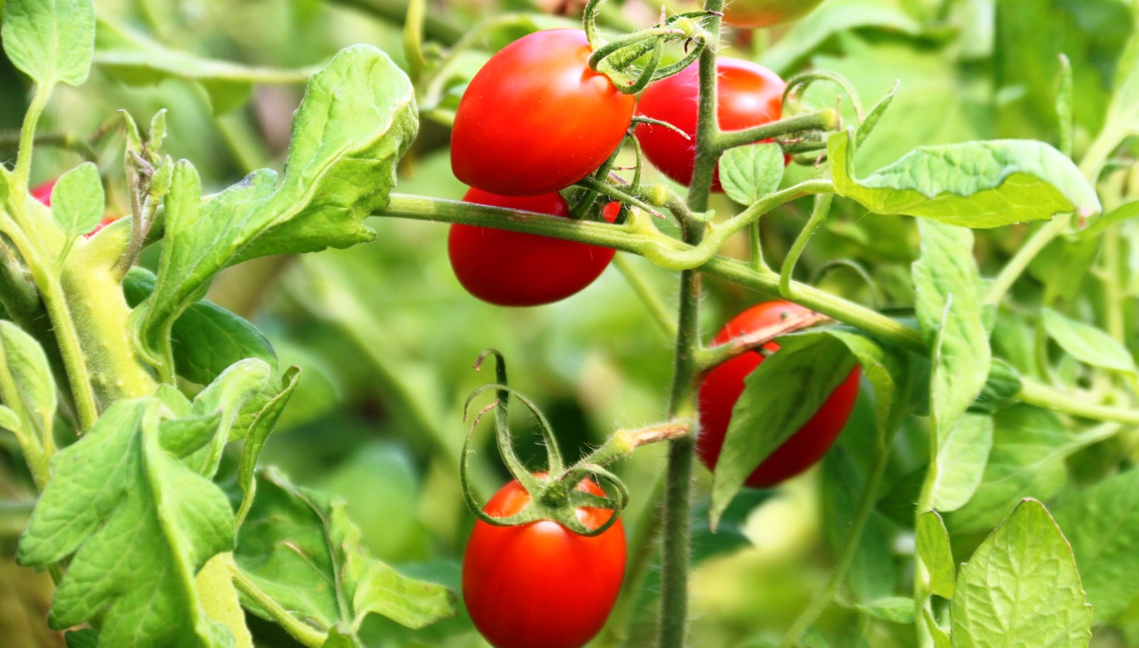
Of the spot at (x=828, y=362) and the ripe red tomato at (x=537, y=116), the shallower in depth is the ripe red tomato at (x=537, y=116).
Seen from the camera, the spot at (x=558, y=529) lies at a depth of 15.2 in.
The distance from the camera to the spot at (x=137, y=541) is 11.4 in.
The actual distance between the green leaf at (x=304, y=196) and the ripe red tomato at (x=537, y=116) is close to 2.1 in.
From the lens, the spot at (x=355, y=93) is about 12.8 in away.
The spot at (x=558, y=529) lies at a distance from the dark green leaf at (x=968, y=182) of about 5.6 in.
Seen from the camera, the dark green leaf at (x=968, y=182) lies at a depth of 11.7 in.
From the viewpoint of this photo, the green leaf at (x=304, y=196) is 12.7 in away.
